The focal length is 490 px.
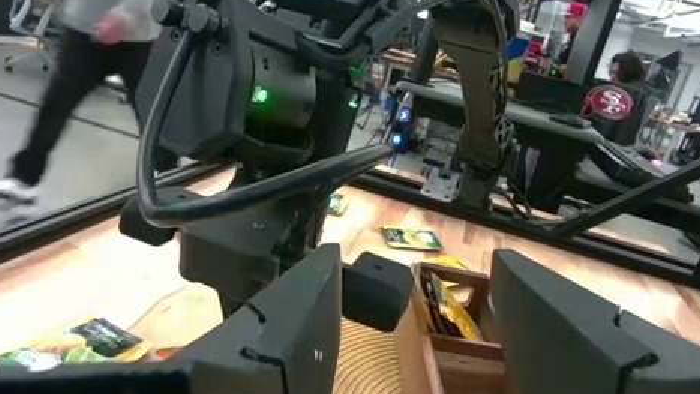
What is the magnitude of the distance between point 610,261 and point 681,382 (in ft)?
2.37

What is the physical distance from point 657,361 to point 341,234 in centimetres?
54.0

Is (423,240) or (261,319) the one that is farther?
(423,240)

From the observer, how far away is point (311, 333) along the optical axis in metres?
0.07

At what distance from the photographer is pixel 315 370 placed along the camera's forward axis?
0.08 m

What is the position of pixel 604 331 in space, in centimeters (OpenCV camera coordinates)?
(3.6, 1.9, 6.6)

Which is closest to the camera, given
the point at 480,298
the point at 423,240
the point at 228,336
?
the point at 228,336

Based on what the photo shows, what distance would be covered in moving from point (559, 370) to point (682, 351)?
1.8cm

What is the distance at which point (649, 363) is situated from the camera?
2.29 inches

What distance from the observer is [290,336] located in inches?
2.61

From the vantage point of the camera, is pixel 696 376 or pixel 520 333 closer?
pixel 696 376

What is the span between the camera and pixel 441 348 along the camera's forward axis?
0.34 meters

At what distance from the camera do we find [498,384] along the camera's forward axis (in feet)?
1.13

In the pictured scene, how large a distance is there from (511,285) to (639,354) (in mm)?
32

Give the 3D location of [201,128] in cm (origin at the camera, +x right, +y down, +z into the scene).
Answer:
(-6.1, -2.9, 20.4)

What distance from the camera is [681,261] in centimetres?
69.2

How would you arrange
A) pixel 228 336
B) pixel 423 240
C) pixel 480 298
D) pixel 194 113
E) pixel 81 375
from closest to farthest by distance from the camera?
1. pixel 81 375
2. pixel 228 336
3. pixel 194 113
4. pixel 480 298
5. pixel 423 240

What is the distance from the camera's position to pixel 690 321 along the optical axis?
21.79 inches

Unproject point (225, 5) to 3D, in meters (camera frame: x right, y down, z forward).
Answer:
(-0.050, -0.077, 0.196)

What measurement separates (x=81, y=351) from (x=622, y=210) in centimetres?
69.8

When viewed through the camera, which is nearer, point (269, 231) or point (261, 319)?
point (261, 319)

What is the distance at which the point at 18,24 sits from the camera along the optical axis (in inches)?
151.57

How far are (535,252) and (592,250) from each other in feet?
0.33
